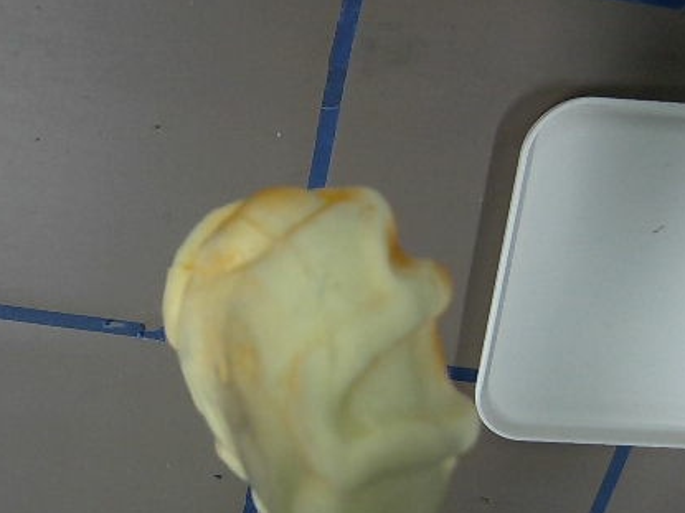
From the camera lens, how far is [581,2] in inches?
16.10

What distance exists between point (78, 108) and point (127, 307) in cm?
12.3

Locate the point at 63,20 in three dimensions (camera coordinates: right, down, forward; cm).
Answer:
(-14.6, -12.3, 38.8)

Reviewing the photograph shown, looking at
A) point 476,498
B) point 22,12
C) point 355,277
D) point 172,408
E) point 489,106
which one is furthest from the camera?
point 476,498

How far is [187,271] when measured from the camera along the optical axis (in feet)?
0.47

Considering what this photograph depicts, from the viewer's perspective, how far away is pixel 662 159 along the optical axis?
0.45 metres

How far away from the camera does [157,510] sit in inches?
20.39

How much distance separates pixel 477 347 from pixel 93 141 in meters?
0.26

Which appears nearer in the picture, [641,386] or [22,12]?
[22,12]

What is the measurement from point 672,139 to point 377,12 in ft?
0.60

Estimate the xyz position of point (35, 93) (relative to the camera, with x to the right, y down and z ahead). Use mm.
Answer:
(-166, -89, 401)

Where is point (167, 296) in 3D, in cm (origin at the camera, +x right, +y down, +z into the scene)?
(-3.5, 0.8, 14.9)

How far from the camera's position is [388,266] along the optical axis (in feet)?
0.44

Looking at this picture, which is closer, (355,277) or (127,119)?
(355,277)

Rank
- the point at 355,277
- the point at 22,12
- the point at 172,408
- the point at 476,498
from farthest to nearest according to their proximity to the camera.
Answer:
the point at 476,498
the point at 172,408
the point at 22,12
the point at 355,277

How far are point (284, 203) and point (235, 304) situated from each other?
0.068 ft

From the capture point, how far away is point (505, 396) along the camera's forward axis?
500mm

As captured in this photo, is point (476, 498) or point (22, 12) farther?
point (476, 498)

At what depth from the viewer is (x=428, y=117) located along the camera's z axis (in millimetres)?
426

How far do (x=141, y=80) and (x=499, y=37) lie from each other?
7.58 inches

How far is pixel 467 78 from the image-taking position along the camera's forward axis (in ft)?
1.38

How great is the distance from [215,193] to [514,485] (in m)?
0.29

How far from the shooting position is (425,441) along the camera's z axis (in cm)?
13.0
